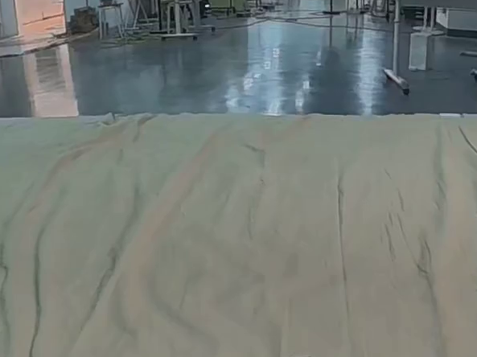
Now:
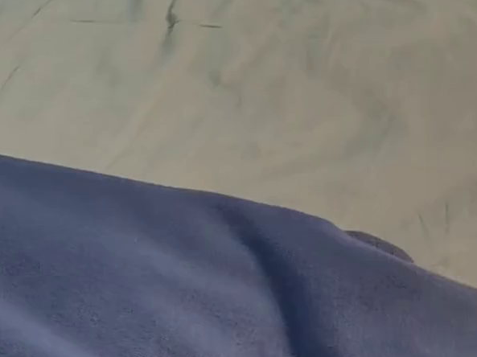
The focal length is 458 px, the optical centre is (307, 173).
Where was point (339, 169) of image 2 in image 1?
out of view
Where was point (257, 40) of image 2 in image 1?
out of view
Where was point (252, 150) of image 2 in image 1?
out of view
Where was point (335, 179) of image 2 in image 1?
out of view
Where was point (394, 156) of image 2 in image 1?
out of view
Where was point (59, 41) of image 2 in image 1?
out of view
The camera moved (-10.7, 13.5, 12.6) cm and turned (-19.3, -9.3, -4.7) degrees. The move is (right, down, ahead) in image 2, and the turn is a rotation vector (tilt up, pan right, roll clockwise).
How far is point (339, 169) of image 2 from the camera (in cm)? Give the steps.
In image 1: out of view, so can't triangulate
Depth ≈ 19.8 cm
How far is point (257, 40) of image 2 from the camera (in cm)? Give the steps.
In image 1: out of view, so can't triangulate
Depth ≈ 28.2 cm
